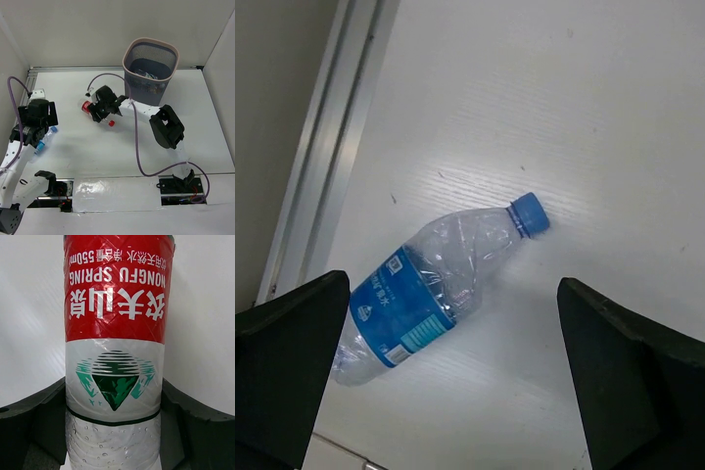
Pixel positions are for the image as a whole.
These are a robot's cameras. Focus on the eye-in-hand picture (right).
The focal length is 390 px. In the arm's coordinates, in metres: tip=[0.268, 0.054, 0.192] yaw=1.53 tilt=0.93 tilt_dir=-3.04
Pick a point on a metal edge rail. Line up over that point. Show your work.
Metal edge rail: at (331, 128)
Spot straight below the gripper: (500, 265)
Error right in the image ≈ -0.161 m
Error up in the image ≈ 0.126 m
Image right, in the arm's axes = (cos(yaw), sin(yaw)) = (cos(1.53), sin(1.53)) = (0.041, 0.999)
Image up, in the arm's axes = (-sin(yaw), cos(yaw)) = (-0.999, 0.041)
Move = error right · image right + error up · image up = -0.161 · (0.041, 0.999) + 0.126 · (-0.999, 0.041) = (-0.132, -0.156) m
Target = tip + move = (0.268, 0.054) + (-0.132, -0.156) = (0.136, -0.102) m
Distance to move = √((-0.132)² + (-0.156)²) = 0.204 m
Lined up before the move (within 0.02 m)? 0.204 ≥ 0.02, so no
